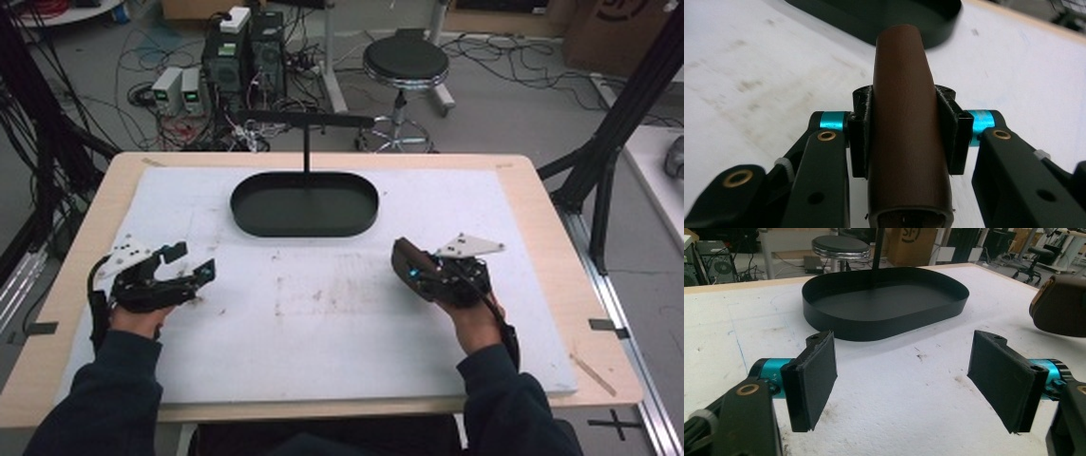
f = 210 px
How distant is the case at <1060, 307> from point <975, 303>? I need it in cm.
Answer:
13.4
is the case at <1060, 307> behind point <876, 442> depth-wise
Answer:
yes
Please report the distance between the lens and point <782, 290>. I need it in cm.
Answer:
33.4
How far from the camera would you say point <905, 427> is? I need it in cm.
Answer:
17.2
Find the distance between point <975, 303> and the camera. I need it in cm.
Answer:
41.0
